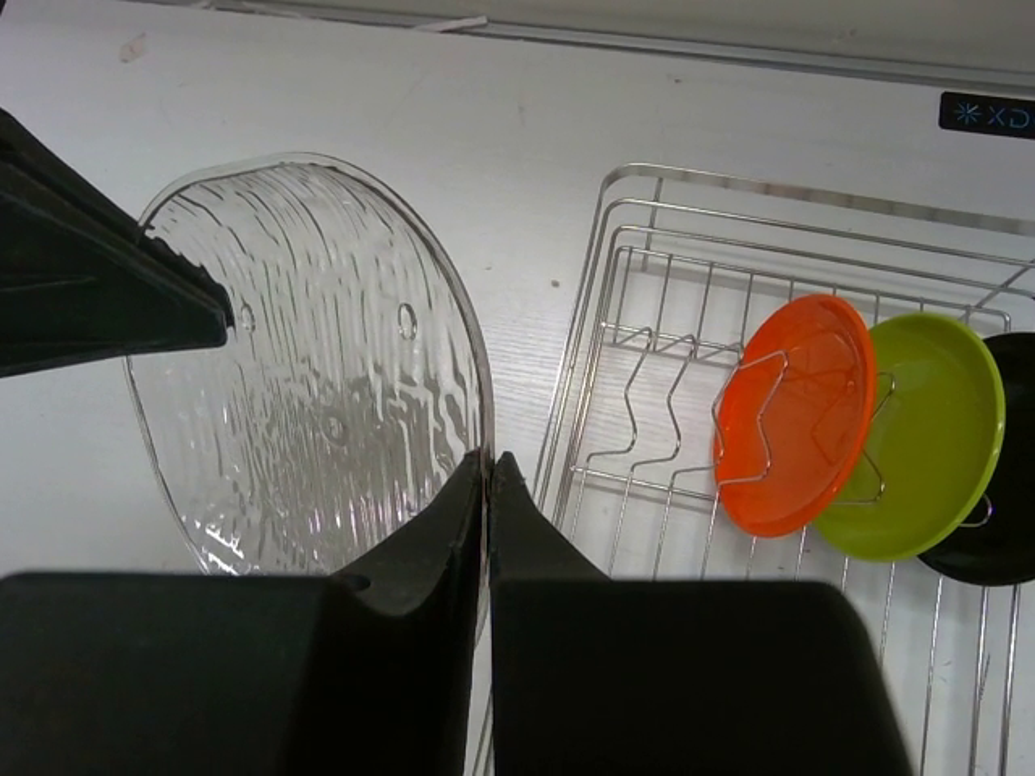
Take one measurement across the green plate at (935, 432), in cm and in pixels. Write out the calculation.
Physical size ≈ 13.9 cm
Edges: (885, 560), (956, 320)
Apparent size = √((956 − 885)² + (560 − 320)²) = 250 px
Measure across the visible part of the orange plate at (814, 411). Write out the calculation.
Physical size ≈ 14.4 cm
Edges: (740, 526), (850, 306)
Apparent size = √((850 − 740)² + (526 − 306)²) = 246 px
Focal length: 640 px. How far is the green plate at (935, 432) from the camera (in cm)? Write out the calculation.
Depth = focal length × physical size ÷ apparent size = 640 × 13.9 ÷ 250 = 35.6 cm
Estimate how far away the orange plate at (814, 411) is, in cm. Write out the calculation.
Depth = focal length × physical size ÷ apparent size = 640 × 14.4 ÷ 246 = 37.5 cm
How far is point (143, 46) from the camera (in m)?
0.590
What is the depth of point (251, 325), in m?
0.207
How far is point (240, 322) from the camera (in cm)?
20.8
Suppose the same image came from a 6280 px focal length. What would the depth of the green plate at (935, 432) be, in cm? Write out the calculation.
Depth = focal length × physical size ÷ apparent size = 6280 × 13.9 ÷ 250 = 349.2 cm
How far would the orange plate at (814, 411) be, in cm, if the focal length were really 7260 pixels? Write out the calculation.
Depth = focal length × physical size ÷ apparent size = 7260 × 14.4 ÷ 246 = 425.0 cm
